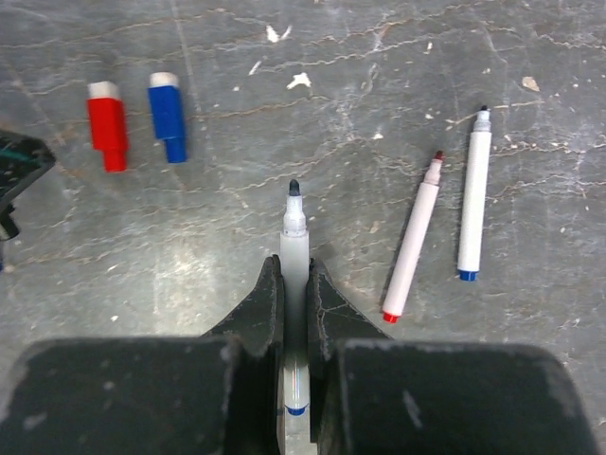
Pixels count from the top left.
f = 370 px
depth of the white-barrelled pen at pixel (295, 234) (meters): 0.14
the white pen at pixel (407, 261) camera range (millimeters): 181
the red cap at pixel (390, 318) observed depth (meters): 0.18
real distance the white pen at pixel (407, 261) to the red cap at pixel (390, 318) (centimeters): 3
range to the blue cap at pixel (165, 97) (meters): 0.17
